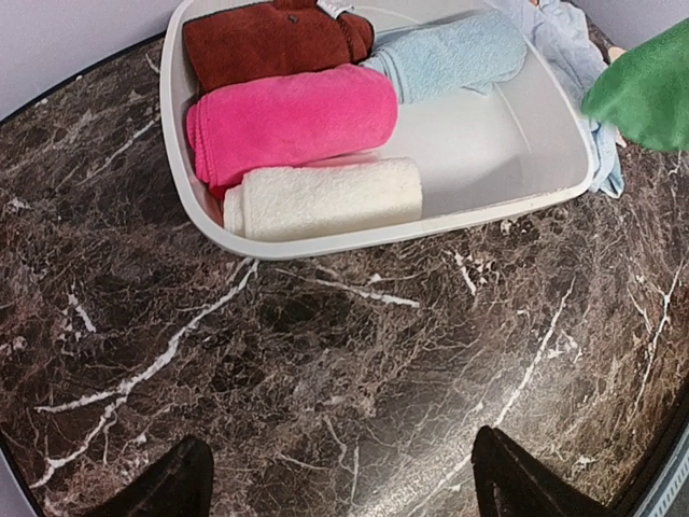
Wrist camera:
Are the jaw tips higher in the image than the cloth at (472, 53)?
No.

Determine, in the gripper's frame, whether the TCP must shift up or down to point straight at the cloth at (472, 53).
You'd move up.

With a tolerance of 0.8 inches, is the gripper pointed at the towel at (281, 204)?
no

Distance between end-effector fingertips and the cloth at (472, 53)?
I'd put it at 34.7 centimeters.

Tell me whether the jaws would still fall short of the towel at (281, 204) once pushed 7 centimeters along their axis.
yes

